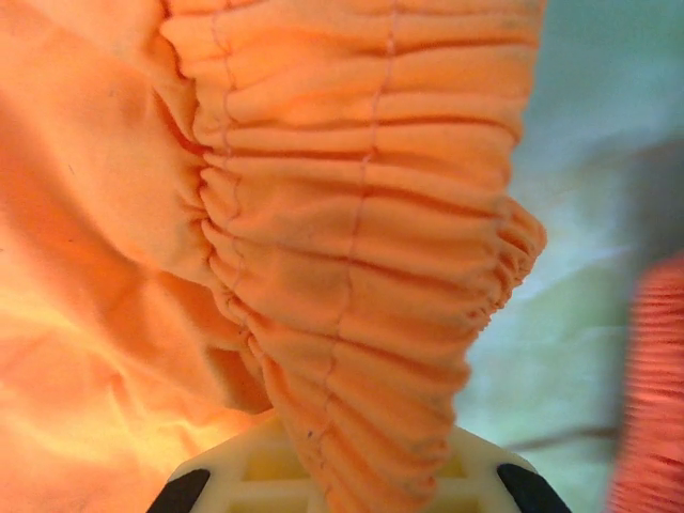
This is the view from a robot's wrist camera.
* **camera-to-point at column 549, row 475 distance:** 6.9 inches
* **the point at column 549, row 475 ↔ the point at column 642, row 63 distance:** 6.4 inches
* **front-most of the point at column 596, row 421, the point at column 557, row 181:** the point at column 557, row 181
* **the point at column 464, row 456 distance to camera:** 2.6 inches
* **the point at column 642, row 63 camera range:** 5.6 inches
